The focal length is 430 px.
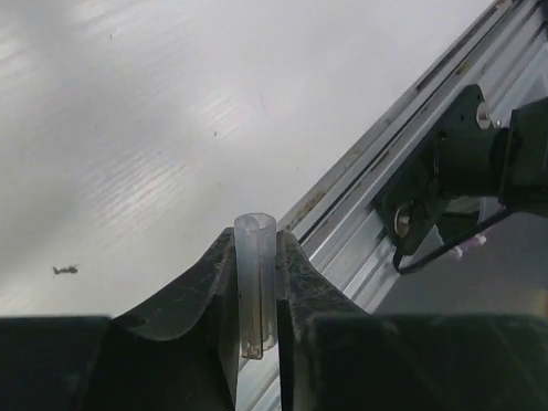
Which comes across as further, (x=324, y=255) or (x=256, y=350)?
(x=324, y=255)

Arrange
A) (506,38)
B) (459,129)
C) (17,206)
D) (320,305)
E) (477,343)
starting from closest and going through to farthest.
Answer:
1. (477,343)
2. (320,305)
3. (17,206)
4. (459,129)
5. (506,38)

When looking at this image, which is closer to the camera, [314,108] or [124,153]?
[124,153]

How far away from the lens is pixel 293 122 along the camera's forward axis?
30.6cm

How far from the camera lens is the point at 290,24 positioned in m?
0.30

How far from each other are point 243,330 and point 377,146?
271 mm

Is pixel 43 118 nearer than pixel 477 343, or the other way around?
pixel 477 343

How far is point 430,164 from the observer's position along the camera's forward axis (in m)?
0.40

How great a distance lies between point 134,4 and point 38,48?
5.7 cm

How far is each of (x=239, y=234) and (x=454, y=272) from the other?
37.4 centimetres

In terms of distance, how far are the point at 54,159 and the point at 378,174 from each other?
250 millimetres

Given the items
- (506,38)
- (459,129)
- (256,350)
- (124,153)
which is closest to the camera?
(256,350)

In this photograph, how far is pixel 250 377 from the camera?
0.30m

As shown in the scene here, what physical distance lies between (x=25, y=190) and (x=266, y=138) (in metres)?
0.15

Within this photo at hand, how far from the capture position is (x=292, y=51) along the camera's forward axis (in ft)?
0.99

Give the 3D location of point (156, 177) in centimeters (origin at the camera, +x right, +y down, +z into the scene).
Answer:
(-6.7, -1.6, 24.7)

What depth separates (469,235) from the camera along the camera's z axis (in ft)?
1.40

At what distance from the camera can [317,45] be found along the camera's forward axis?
315 mm

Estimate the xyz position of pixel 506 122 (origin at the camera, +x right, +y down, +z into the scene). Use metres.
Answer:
(0.271, -0.097, 0.496)

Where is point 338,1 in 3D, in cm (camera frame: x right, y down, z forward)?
(5.0, -15.6, 32.5)

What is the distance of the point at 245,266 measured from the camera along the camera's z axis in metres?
0.13

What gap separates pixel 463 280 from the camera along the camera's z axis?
0.46m

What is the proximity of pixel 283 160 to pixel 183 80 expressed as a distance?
0.292 feet
